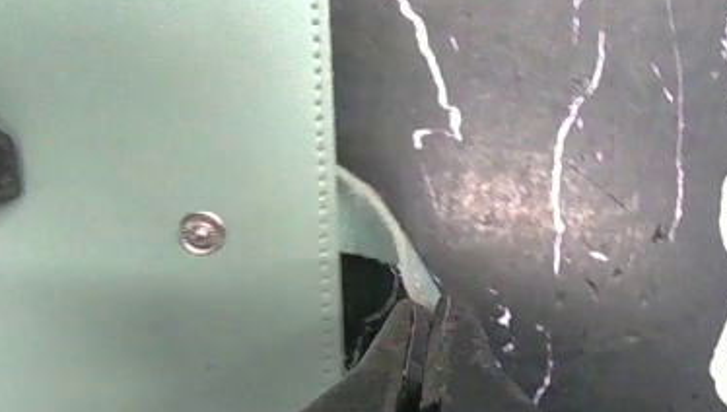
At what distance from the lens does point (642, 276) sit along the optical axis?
19.0cm

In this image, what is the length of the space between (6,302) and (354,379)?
10.2 cm

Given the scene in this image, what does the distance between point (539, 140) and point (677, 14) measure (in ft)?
0.13

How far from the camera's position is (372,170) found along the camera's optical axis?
181 millimetres

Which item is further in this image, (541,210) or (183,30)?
(541,210)

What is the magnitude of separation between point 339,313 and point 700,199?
8.6cm

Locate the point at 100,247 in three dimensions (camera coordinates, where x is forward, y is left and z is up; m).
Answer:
(0.174, 0.051, -0.008)

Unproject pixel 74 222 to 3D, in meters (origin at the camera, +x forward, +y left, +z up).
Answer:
(0.172, 0.055, -0.003)

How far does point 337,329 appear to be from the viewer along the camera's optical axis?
0.18m

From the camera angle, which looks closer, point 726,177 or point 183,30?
point 183,30

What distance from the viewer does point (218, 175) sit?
16.9cm

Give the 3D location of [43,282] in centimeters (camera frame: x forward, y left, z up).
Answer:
(17.6, 6.3, -1.5)

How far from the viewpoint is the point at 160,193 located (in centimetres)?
17.0

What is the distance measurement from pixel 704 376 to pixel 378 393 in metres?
0.13

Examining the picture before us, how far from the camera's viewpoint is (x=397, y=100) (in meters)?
0.18

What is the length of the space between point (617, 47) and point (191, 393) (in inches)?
4.59

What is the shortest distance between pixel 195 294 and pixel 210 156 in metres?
0.03

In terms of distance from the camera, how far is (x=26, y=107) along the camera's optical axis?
0.17m

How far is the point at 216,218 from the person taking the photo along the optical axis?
0.563ft

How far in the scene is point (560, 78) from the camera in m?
0.18
